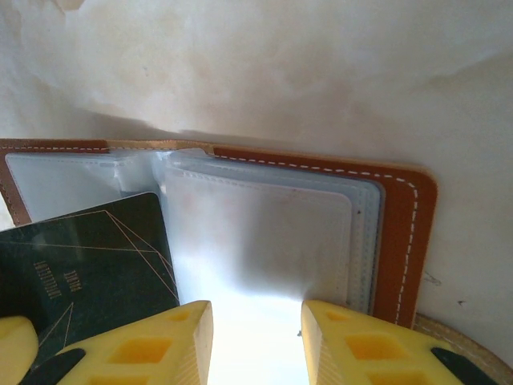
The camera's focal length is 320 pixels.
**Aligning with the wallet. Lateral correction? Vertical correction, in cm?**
0.2 right, 2.8 up

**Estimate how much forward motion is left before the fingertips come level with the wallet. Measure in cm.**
0.6

